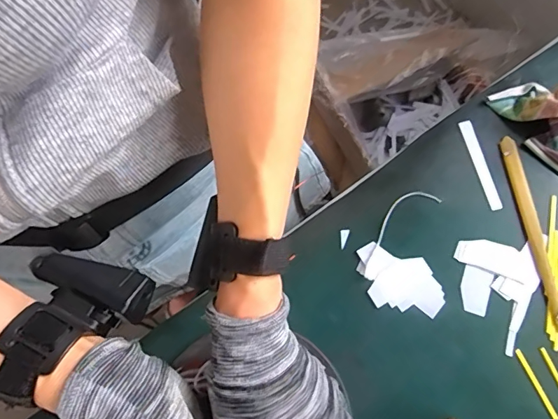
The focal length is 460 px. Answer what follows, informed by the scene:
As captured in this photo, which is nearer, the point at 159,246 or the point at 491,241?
the point at 159,246

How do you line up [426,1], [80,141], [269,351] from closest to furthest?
[80,141]
[269,351]
[426,1]

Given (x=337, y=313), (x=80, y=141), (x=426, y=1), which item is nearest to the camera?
(x=80, y=141)

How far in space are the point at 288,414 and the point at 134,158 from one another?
0.19 meters

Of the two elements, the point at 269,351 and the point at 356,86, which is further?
the point at 356,86

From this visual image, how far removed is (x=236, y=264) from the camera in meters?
0.28

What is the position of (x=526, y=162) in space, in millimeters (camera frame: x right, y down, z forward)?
(284, -54, 516)

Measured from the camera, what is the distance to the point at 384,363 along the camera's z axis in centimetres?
46.7

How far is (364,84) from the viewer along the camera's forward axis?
93.5 cm

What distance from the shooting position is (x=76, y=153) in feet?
0.82

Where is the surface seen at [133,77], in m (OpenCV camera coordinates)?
(-0.079, -0.072, 0.255)

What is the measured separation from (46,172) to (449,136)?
1.419 feet

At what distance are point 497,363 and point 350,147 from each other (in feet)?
1.64

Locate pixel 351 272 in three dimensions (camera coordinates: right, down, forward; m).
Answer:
(0.079, 0.069, 0.496)

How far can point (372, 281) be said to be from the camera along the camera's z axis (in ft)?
1.60

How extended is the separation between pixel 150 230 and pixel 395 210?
0.873 feet

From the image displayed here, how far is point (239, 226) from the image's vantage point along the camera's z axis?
0.918 ft

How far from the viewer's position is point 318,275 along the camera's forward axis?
0.50 meters

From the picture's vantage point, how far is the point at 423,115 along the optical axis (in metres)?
1.08

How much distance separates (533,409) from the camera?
0.44 metres

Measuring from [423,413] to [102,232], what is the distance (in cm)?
34.4
